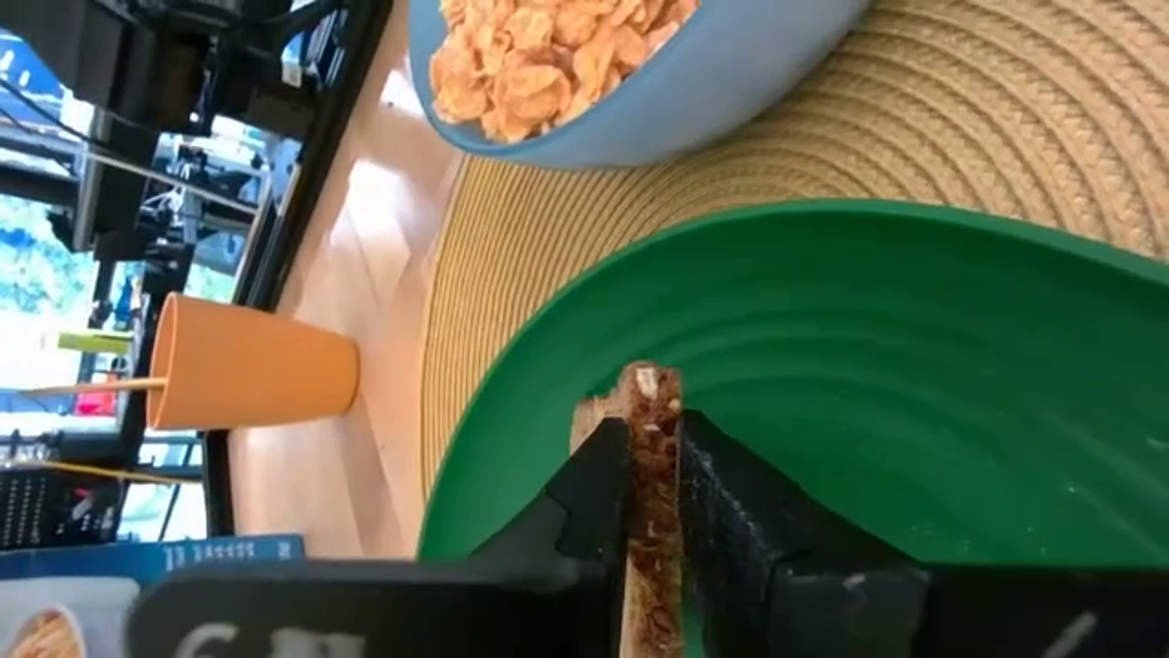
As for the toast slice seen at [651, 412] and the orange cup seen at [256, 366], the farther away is the orange cup.
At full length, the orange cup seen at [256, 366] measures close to 0.12 meters.
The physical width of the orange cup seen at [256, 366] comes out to 0.07 meters.
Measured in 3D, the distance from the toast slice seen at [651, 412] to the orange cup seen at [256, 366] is 0.31 meters.
